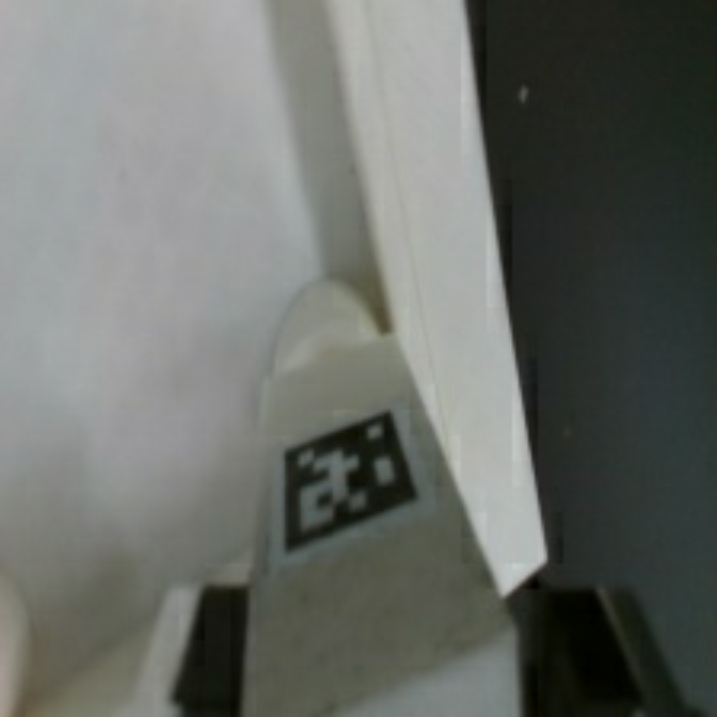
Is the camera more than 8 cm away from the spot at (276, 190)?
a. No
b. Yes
b
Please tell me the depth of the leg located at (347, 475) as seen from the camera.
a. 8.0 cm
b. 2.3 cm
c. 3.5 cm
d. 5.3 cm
a
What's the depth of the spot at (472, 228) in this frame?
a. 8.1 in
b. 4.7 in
b
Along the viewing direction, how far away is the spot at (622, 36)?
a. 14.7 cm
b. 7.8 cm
a
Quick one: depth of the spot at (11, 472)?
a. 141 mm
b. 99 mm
a
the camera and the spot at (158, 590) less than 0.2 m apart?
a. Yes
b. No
a
